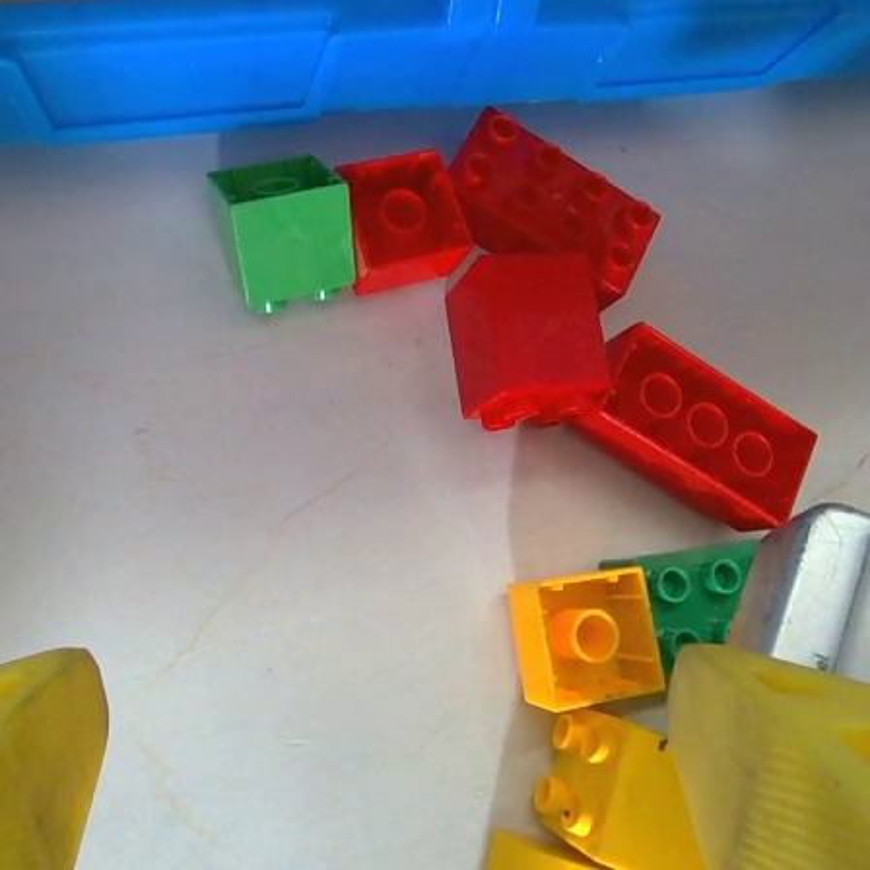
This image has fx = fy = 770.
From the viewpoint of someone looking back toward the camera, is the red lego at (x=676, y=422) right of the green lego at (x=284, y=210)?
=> no
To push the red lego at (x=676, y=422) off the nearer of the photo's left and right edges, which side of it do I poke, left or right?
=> left
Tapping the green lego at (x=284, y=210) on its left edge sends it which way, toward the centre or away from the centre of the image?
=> toward the centre
